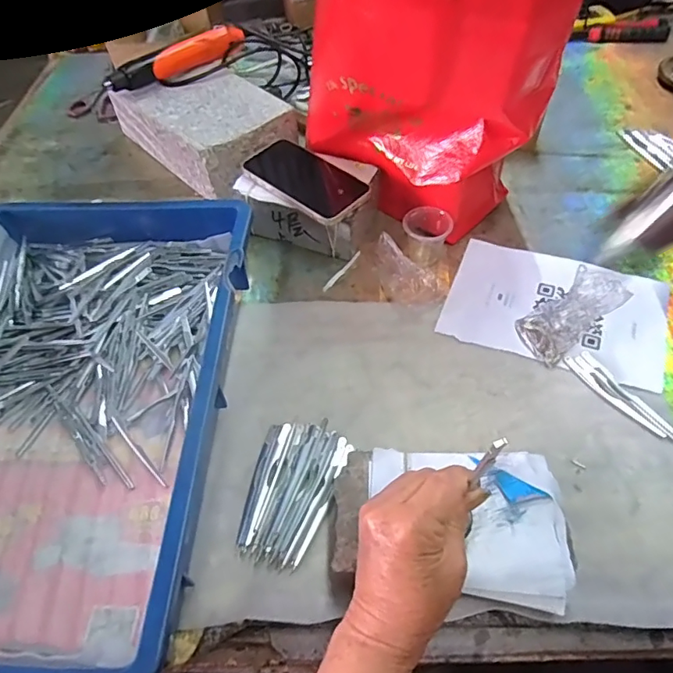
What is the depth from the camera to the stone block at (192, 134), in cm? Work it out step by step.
Edge pixels: (123, 133), (299, 133)
Physical span parallel to the image plane ≈ 24.1 cm
Apparent span = 299 − 123 = 176 px
Focal length ≈ 500 px
Distance = focal length × physical span ÷ apparent span = 500 × 24.1 ÷ 176 = 68.5 cm
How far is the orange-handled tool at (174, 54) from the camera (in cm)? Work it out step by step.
Edge pixels: (105, 89), (243, 32)
Physical span parallel to the image plane ≈ 20.1 cm
Apparent span = √((243 − 105)² + (89 − 32)²) = 149 px
Distance = focal length × physical span ÷ apparent span = 500 × 20.1 ÷ 149 = 67.4 cm
